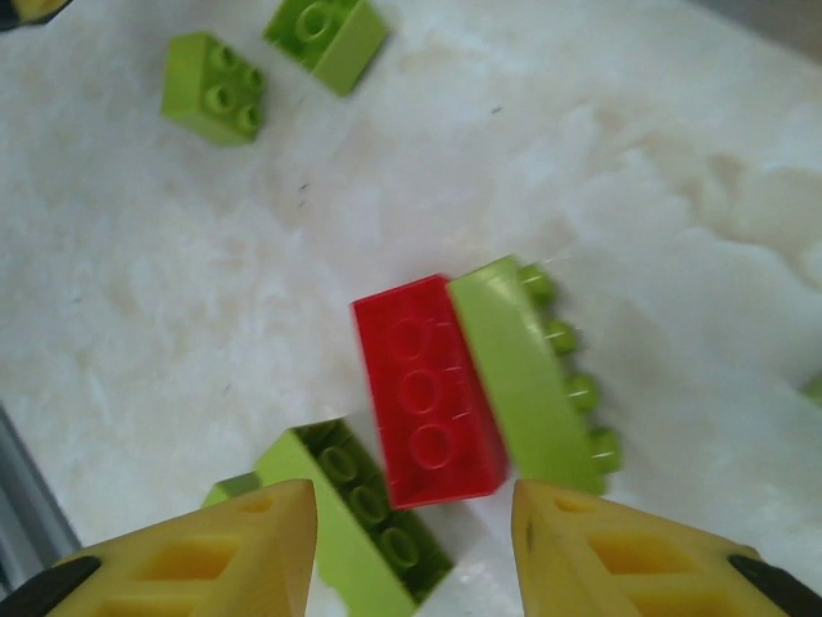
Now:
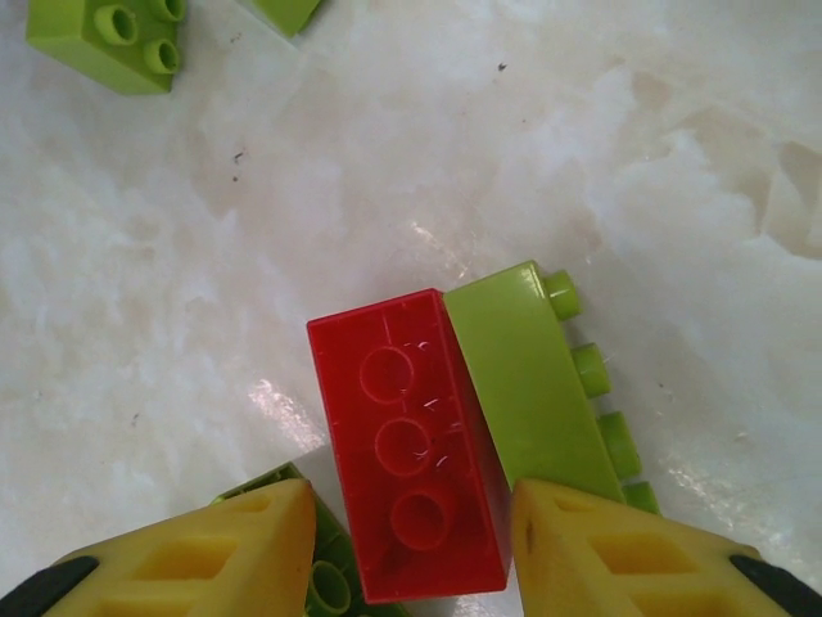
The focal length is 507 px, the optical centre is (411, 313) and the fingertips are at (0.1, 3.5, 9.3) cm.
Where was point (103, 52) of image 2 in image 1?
[209, 117]
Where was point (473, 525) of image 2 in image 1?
[471, 448]
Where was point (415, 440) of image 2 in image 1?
[429, 387]
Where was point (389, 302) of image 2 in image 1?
[408, 285]
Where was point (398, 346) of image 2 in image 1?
[416, 318]
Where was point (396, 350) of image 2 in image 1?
[414, 321]
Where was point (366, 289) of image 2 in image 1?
[397, 281]
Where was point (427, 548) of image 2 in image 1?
[437, 466]
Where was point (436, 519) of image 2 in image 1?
[444, 445]
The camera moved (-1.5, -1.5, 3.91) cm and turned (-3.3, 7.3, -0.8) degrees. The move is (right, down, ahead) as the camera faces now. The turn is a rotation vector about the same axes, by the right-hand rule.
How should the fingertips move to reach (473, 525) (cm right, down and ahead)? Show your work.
Same point in image 1: (471, 448)
Lens distortion: small
Without the rotation = (471, 448) rotated by (3.3, -7.3, 0.8) degrees = (404, 417)
Parallax in y = 417 - 525 = -108 px
Pixels from centre = 417 - 313 = 104 px
Depth = (focal length * move down - pixels from centre * move ahead) / parallax = (507 * (-1.5) - 104 * 3.91) / (-108) = (-760.5 - 406.64) / (-108) = -1167.14 / (-108) = 10.8 cm
Right of the camera = (x - centre x) * depth / focal length = (473 - 411) * 10.8 / 507 = 1.3 cm
Down from the camera = (y - centre y) * depth / focal length = (525 - 313) * 10.8 / 507 = 4.5 cm
From the fingertips = (right, down, depth) - fingertips = (1.3, 4.5, 10.8) - (0.1, 3.5, 9.3) = (1.2, 1.0, 1.5) cm
If I closed now, would that point be between the fingertips? maybe
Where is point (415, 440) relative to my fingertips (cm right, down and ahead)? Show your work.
Same point in image 1: (429, 387)
Lens distortion: small
Without the rotation = (429, 387) rotated by (3.3, -7.3, 0.8) degrees = (364, 357)
Parallax in y = 357 - 440 = -83 px
Pixels from centre = 357 - 313 = 44 px
Depth = (focal length * move down - pixels from centre * move ahead) / parallax = (507 * (-1.5) - 44 * 3.91) / (-83) = (-760.5 - 172.04) / (-83) = -932.54 / (-83) = 11.2 cm
Right of the camera = (x - centre x) * depth / focal length = (415 - 411) * 11.2 / 507 = 0.1 cm
Down from the camera = (y - centre y) * depth / focal length = (440 - 313) * 11.2 / 507 = 2.8 cm
From the fingertips = (right, down, depth) - fingertips = (0.1, 2.8, 11.2) - (0.1, 3.5, 9.3) = (0.0, -0.7, 1.9) cm
If I closed now, would that point be between the fingertips? no
